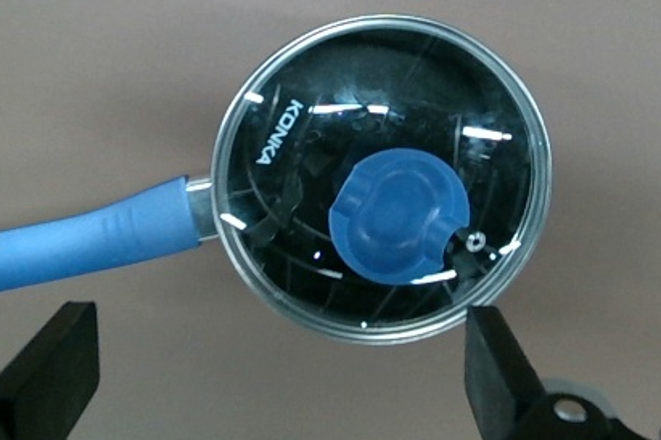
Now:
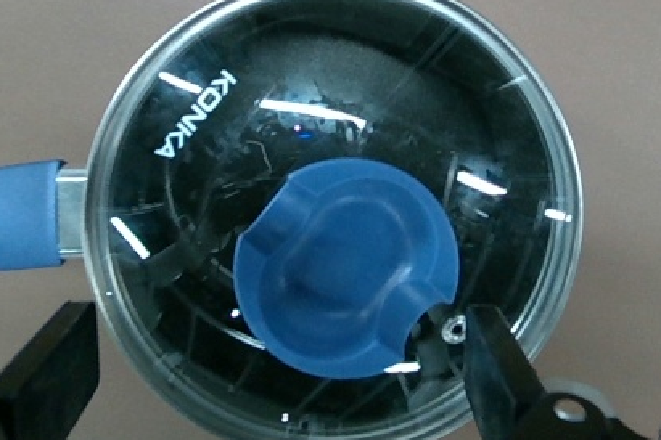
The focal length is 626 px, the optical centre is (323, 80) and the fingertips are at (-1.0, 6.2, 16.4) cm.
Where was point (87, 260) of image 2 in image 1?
[223, 238]
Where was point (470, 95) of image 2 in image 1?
[463, 70]
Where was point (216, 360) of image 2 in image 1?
[307, 291]
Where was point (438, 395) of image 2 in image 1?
[472, 290]
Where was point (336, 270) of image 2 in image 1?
[392, 219]
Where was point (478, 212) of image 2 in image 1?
[482, 156]
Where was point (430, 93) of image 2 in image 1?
[434, 75]
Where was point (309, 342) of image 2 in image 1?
[383, 265]
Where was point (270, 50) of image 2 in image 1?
[319, 75]
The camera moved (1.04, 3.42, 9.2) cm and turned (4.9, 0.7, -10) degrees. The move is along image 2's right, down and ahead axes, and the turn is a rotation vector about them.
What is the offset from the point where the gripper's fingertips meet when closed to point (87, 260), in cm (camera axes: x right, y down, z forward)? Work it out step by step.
Same point in image 1: (223, 238)
Lens distortion: small
With the camera's turn undone = (223, 238) rotated by (-4.9, -0.7, 10) degrees = (181, 275)
Parallax in x = 181 - 87 = 94 px
Pixels from centre = 181 - 323 = -142 px
Depth = (focal length * move right - pixels from centre * move ahead) / parallax = (626 * 1.04 - (-142) * 9.2) / 94 = (651.04 - (-1306.4)) / 94 = 1957.44 / 94 = 20.8 cm
Right of the camera = (x - centre x) * depth / focal length = (87 - 323) * 20.8 / 626 = -7.8 cm
Down from the camera = (y - centre y) * depth / focal length = (260 - 80) * 20.8 / 626 = 6.0 cm
Offset = (right, down, depth) - fingertips = (-7.8, 6.0, 20.8) - (-1.0, 6.2, 16.4) = (-6.8, -0.2, 4.4) cm
Between the fingers? no
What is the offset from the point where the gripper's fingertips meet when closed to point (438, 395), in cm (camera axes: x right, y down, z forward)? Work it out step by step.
Same point in image 1: (472, 290)
Lens distortion: small, but the shift is too small to rely on once the turn is undone
Depth ~ 22.9 cm
Right of the camera ~ 4.2 cm
Down from the camera ~ 11.7 cm
Offset = (right, down, depth) - fingertips = (4.2, 11.7, 22.9) - (-1.0, 6.2, 16.4) = (5.2, 5.5, 6.5) cm
Between the fingers? no
